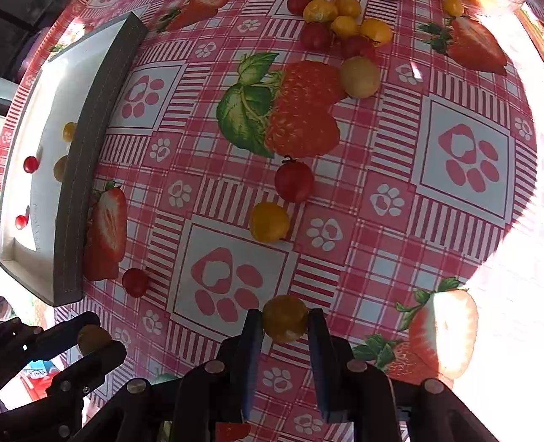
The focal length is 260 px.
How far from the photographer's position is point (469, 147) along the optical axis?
12.5 centimetres

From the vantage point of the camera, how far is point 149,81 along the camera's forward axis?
0.187m

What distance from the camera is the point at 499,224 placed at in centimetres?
11.5

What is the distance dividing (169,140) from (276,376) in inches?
6.94

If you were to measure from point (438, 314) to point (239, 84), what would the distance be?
0.196 m

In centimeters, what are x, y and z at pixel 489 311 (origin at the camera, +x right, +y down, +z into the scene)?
(13.4, 5.1, 11.1)

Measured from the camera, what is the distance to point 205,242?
0.158m

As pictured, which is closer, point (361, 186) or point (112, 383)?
point (361, 186)

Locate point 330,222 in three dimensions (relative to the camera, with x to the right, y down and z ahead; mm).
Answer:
(32, 1, 141)

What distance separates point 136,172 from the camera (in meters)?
0.178

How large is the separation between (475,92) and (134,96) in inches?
10.70

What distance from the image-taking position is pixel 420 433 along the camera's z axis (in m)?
0.045

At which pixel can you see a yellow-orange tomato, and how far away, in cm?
[285,317], 10.8 cm

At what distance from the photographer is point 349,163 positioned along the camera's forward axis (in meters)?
0.142

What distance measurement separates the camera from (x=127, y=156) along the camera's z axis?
0.183m

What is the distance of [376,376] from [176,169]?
0.166 metres

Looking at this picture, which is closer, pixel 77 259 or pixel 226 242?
pixel 226 242

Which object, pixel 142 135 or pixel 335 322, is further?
pixel 142 135
